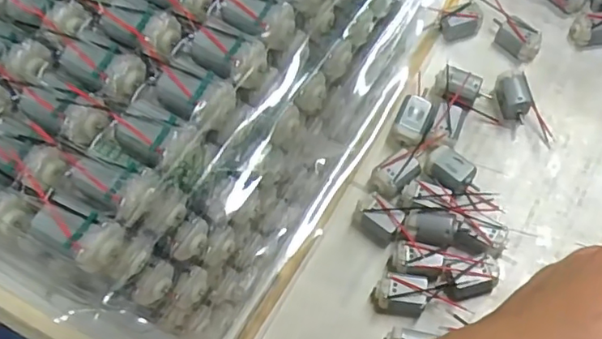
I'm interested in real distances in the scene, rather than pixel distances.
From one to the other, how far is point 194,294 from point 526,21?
281mm

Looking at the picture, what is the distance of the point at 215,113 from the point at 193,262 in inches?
2.70

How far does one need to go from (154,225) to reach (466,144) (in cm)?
20.1

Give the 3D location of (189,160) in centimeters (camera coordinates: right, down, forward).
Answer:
(-4.1, -0.3, 22.5)

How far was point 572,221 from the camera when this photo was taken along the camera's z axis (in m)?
0.315

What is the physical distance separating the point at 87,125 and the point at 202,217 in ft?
0.180

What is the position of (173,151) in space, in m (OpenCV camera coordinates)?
(-0.045, -0.006, 0.215)

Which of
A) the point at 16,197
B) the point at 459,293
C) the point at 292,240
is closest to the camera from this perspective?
the point at 16,197

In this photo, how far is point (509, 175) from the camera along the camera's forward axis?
0.334 meters

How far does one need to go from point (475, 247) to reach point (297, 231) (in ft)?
0.328

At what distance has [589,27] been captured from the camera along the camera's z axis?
0.358m

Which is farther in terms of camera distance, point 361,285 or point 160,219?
point 361,285

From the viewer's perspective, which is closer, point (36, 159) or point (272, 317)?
point (36, 159)

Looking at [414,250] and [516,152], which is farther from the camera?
[516,152]

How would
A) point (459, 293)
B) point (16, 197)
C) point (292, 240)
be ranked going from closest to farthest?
point (16, 197) < point (459, 293) < point (292, 240)

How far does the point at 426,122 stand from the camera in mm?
335

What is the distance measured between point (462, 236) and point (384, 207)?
4.6cm

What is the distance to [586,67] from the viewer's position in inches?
14.20

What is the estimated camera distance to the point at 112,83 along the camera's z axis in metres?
0.227

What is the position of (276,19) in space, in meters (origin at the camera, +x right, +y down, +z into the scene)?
(-0.009, -0.060, 0.242)

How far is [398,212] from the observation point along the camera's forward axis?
0.315m

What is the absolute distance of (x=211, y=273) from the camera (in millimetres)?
270

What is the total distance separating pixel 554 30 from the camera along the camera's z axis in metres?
0.375
